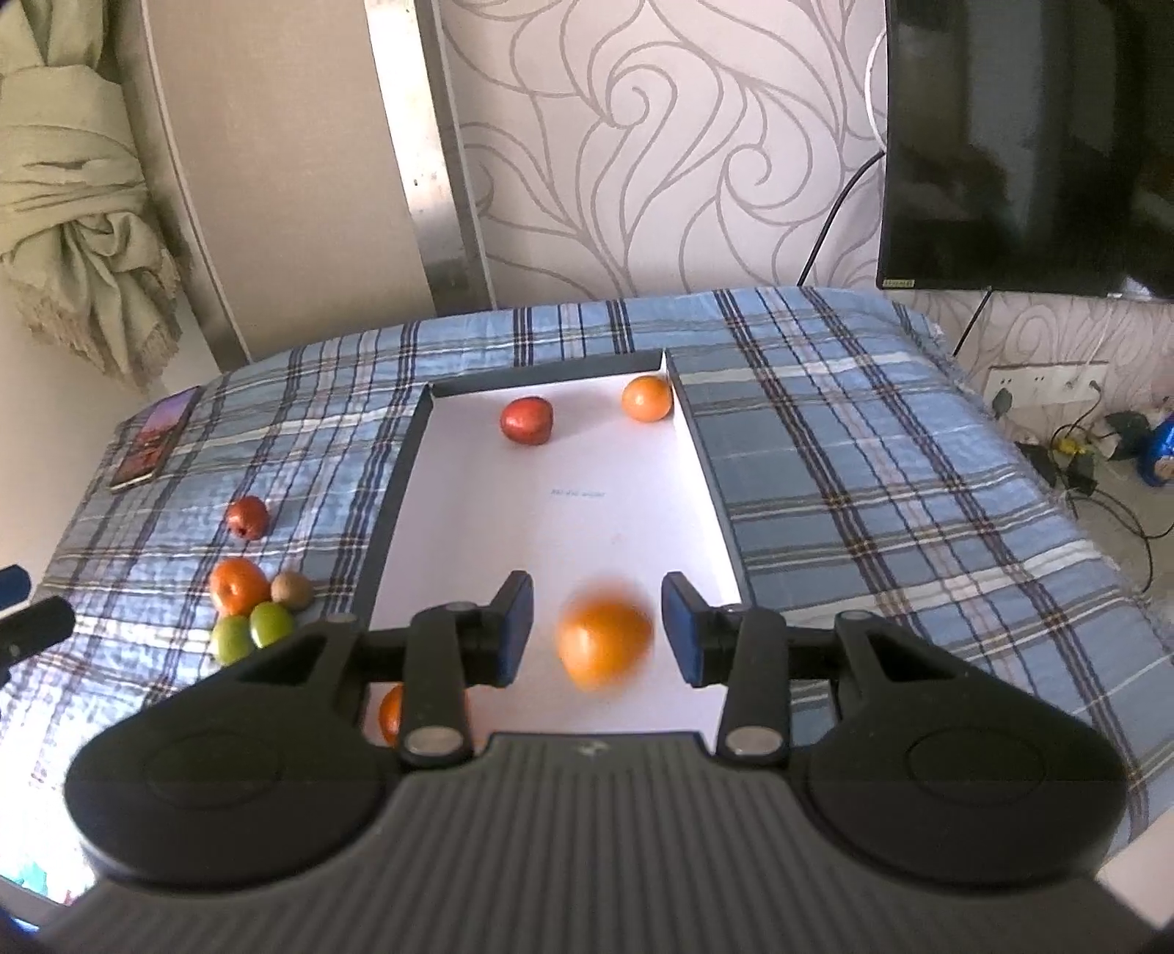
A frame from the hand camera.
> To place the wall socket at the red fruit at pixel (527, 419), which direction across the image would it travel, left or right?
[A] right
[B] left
B
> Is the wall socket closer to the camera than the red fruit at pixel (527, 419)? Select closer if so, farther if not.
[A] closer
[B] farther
B
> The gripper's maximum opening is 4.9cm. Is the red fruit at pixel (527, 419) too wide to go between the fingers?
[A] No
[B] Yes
A
